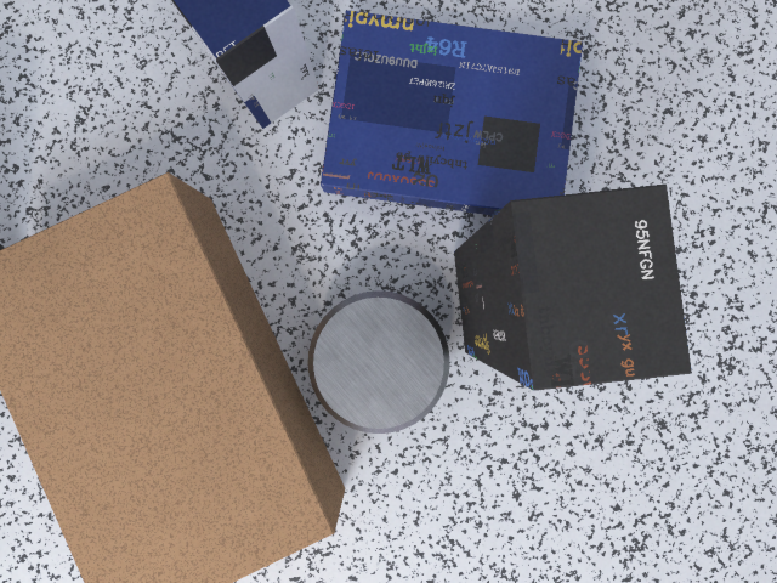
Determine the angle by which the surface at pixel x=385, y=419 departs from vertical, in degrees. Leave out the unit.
90
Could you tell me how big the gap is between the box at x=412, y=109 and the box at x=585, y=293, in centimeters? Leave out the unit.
1.4
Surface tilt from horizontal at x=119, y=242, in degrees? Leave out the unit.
0
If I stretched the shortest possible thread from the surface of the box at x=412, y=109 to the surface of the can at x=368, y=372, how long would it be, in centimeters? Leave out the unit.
6.1
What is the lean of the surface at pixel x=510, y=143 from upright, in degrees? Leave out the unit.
90
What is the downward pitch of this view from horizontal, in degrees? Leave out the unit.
88
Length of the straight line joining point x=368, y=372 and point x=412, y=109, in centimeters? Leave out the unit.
16.7
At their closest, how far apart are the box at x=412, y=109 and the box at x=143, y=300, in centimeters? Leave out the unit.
7.1
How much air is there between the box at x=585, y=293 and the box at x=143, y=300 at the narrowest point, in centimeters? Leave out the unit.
11.0
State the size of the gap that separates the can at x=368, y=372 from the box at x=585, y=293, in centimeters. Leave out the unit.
1.4
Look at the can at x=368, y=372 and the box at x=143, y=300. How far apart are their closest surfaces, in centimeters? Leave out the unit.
1.5
